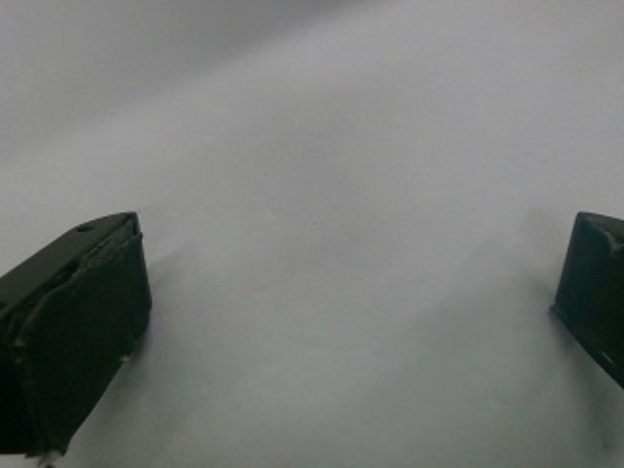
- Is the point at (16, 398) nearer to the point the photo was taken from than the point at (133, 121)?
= yes
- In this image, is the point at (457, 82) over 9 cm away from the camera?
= yes
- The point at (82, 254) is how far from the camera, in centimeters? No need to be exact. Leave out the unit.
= 7
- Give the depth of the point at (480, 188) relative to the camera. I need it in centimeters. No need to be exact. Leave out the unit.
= 10
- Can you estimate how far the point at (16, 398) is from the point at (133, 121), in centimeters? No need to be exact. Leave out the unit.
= 8
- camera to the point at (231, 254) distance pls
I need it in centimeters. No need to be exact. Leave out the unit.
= 10
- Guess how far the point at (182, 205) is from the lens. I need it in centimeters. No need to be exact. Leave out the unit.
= 11
